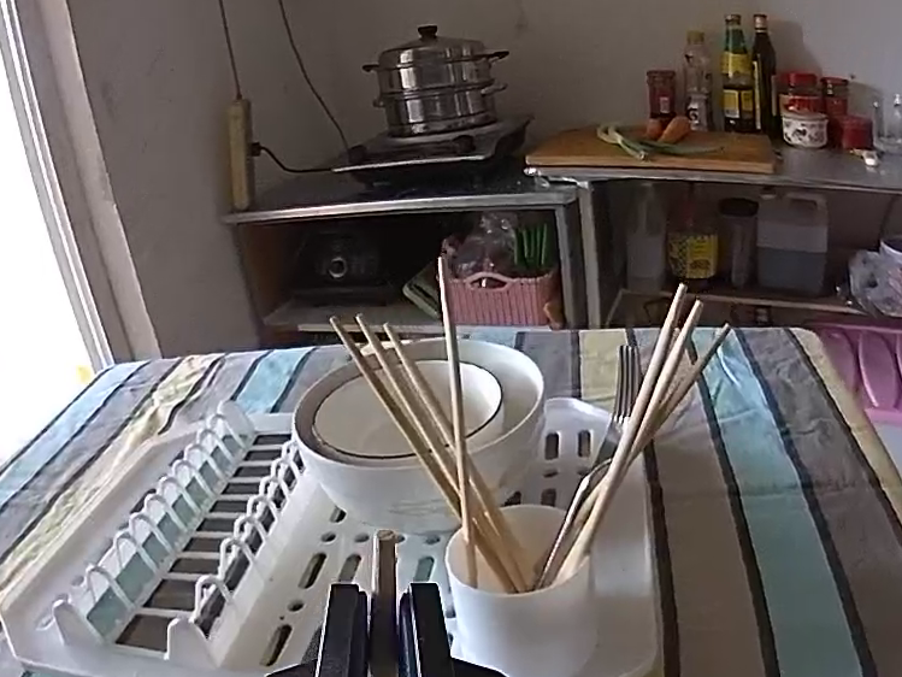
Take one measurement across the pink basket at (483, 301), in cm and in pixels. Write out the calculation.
Physical size ≈ 20.7 cm
Edges: (451, 302), (559, 297)
Size in the image = √((559 − 451)² + (302 − 297)²) = 108 px
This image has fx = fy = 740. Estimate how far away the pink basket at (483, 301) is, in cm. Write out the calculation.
Depth = focal length × physical size ÷ size in the image = 740 × 20.7 ÷ 108 = 141.8 cm
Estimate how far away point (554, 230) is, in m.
1.326
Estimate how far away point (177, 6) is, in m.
1.284
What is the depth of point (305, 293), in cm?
165.5
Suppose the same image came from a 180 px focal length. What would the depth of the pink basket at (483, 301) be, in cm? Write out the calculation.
Depth = focal length × physical size ÷ size in the image = 180 × 20.7 ÷ 108 = 34.5 cm
